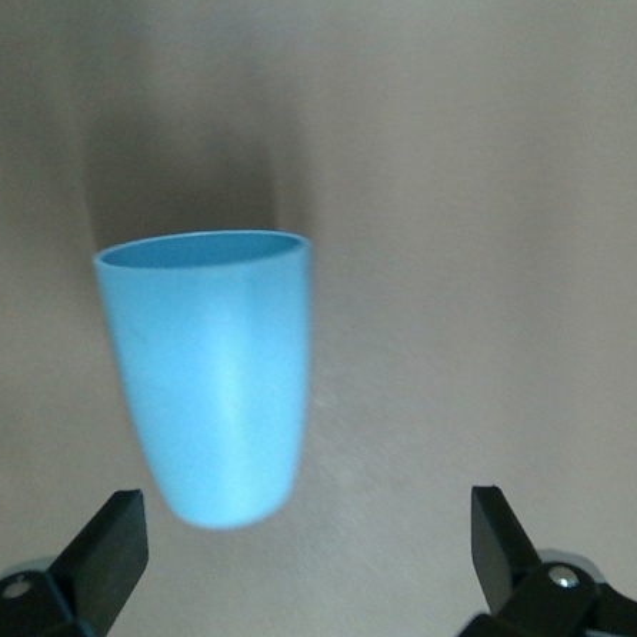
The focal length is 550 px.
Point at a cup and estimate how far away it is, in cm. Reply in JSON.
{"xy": [207, 309], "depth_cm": 17.0}
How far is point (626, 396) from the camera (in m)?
0.302
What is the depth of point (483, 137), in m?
0.256
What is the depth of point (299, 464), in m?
0.265
